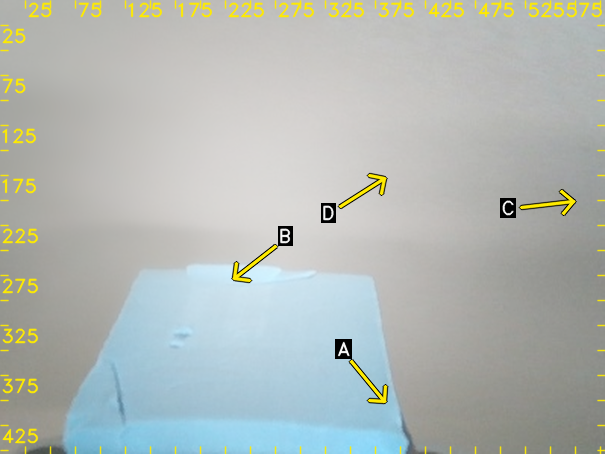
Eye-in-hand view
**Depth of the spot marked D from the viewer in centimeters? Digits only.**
21

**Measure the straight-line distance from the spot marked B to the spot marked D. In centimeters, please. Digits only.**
8

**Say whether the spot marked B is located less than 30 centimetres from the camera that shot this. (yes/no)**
yes

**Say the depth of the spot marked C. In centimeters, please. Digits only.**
22

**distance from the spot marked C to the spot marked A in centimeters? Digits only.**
14

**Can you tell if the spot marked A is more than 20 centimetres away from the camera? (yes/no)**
no

